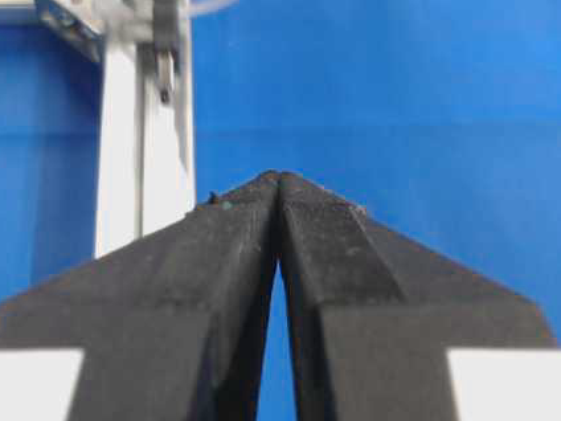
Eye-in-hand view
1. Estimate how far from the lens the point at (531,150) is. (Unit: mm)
Its depth is about 316 mm.
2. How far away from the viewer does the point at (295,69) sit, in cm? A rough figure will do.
Estimated at 33 cm.
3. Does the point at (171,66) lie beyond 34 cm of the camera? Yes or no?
No.
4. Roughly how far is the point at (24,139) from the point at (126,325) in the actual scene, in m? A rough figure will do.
0.24 m or so.
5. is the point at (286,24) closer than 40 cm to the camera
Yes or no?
Yes.
